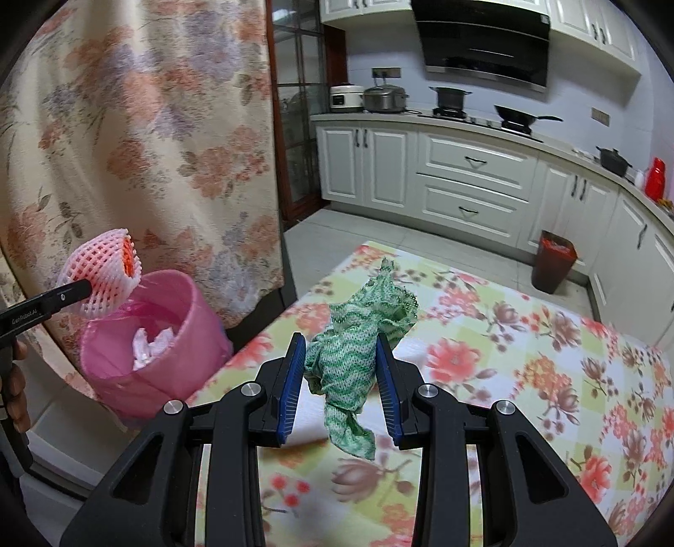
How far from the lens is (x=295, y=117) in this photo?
5.779 ft

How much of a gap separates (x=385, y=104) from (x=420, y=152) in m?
0.442

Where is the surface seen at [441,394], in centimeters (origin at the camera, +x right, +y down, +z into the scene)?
(3.2, 3.6, 7.0)

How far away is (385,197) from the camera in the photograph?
174.2 centimetres

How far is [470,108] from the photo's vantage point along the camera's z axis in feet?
4.712

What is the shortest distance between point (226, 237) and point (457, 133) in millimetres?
1365

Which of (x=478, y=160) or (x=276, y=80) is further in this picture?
(x=276, y=80)

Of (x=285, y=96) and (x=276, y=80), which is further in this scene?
(x=285, y=96)

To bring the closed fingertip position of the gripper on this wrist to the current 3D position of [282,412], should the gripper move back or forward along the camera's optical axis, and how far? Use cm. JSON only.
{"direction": "back", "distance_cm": 6.0}

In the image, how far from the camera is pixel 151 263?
0.408 metres

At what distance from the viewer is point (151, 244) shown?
38.8 centimetres

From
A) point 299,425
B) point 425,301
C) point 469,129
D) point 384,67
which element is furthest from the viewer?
point 384,67

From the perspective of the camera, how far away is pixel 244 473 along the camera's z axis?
4.3 cm

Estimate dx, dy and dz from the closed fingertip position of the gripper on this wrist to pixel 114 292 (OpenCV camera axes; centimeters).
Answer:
(-21.5, -2.3, 5.1)

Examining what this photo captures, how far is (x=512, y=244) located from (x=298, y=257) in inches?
54.24

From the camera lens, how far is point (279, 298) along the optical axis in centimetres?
82.4

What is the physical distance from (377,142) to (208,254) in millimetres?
1425

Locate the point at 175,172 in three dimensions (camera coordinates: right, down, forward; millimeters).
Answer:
(-301, -196, 383)

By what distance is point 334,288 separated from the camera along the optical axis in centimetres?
43.3

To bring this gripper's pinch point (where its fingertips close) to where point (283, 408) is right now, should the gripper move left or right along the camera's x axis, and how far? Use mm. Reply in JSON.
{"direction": "left", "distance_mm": 18}

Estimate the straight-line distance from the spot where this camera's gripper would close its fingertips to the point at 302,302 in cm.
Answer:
28.9

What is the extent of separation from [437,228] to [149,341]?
170.5 centimetres

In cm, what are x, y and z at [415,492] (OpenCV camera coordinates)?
(7.6, 21.3, 18.4)

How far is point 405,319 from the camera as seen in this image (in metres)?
0.130

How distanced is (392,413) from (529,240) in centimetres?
170.8

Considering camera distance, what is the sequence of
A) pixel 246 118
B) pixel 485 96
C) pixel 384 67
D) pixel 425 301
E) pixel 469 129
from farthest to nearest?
pixel 384 67 > pixel 485 96 > pixel 469 129 > pixel 246 118 > pixel 425 301

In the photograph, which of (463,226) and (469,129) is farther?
(463,226)
